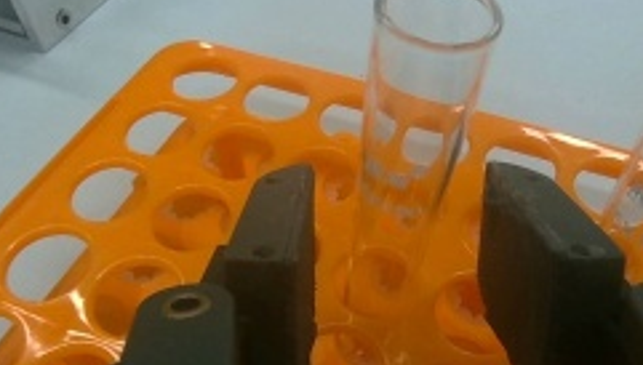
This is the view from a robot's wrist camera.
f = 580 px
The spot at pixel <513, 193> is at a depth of 0.088 metres.
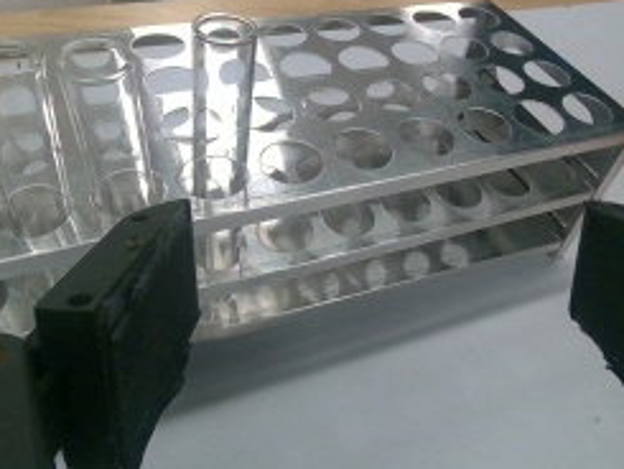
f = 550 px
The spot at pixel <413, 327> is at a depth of 0.216 metres.
